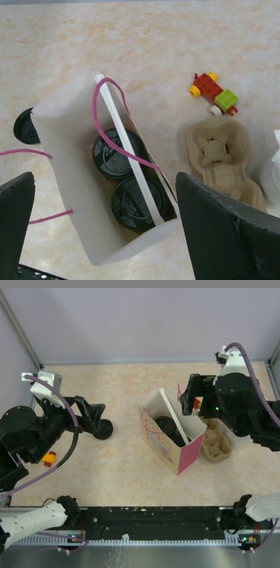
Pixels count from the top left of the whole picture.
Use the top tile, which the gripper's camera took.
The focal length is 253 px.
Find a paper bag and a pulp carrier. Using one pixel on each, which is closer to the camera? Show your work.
Paper bag: at (65, 169), depth ≈ 33.8 cm
Pulp carrier: at (220, 154), depth ≈ 48.9 cm
Comparison: 33.8 < 48.9
Closer: paper bag
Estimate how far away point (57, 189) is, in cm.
58.6
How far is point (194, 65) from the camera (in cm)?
58.7
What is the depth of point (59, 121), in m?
0.370
